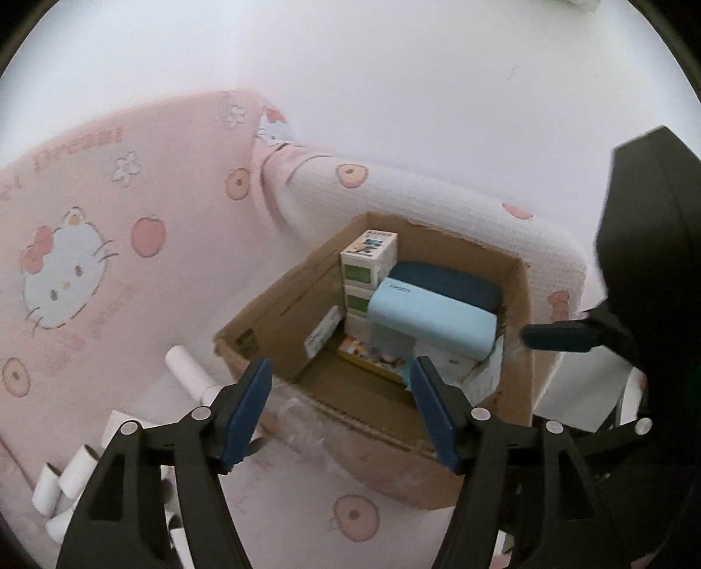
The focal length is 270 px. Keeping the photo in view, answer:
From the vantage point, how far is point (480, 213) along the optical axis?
14.48 inches

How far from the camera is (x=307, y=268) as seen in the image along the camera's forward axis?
330 millimetres

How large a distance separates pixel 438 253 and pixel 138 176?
1.690 feet

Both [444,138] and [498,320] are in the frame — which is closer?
[498,320]

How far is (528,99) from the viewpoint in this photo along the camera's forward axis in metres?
0.29

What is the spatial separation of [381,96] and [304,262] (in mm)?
383

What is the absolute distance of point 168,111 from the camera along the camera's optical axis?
325mm

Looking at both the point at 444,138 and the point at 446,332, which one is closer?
the point at 446,332

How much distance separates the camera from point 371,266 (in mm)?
355

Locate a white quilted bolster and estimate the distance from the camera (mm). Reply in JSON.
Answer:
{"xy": [438, 201], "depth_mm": 388}

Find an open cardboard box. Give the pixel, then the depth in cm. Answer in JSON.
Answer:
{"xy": [272, 324], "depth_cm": 29.7}

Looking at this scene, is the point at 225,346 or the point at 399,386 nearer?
the point at 225,346

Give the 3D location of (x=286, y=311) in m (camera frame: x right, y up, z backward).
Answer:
(-0.072, -0.022, -0.315)

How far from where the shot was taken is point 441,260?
395mm

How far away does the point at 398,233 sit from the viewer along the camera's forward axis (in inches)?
16.22

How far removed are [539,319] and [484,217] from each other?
19.2 cm

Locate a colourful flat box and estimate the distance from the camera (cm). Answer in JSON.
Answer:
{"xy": [373, 358], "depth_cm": 40.5}

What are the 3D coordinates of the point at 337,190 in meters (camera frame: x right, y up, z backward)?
(-0.017, 0.177, -0.440)

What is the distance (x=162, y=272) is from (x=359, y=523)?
0.48m

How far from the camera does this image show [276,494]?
0.25 m

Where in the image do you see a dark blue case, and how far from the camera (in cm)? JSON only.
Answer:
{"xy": [446, 282], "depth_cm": 37.0}

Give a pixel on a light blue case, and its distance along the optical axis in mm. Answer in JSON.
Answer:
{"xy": [432, 319], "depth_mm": 322}
